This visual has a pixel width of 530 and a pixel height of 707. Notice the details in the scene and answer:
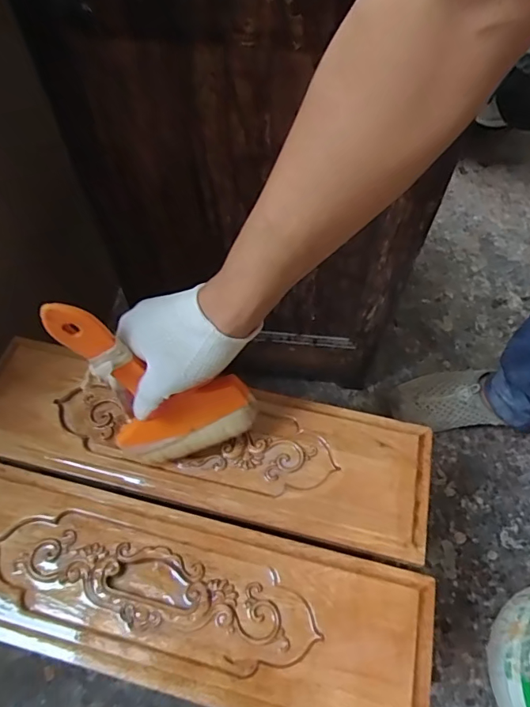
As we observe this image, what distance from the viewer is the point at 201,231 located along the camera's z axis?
0.582 meters

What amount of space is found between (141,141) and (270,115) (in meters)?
0.135

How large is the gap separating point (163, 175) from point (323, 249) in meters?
0.271

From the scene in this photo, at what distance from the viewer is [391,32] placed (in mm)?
246

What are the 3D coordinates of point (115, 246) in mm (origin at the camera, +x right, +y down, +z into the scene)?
(-188, -135, 593)

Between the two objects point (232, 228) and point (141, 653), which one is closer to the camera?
point (141, 653)

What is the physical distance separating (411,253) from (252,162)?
0.217 m

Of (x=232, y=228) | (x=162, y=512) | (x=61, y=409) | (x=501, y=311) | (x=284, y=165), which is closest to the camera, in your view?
(x=284, y=165)

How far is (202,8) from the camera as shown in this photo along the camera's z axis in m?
0.360

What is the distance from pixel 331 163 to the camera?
11.14 inches

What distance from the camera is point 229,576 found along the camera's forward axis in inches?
16.15

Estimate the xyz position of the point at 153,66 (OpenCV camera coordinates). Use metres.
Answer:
(-0.098, -0.251, 0.410)

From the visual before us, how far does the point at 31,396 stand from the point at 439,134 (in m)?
0.448

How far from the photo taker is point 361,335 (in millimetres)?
715

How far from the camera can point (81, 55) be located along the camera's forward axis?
0.400m

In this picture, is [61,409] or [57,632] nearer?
[57,632]

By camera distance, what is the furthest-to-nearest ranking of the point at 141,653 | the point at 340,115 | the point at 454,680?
the point at 454,680, the point at 141,653, the point at 340,115

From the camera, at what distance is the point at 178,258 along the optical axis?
62.2 centimetres

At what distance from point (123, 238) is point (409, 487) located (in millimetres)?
435

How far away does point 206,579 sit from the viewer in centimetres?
40.9

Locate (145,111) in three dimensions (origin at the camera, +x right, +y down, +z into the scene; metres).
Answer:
(-0.113, -0.230, 0.448)

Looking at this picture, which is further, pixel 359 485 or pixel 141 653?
pixel 359 485

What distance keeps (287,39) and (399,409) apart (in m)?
0.574
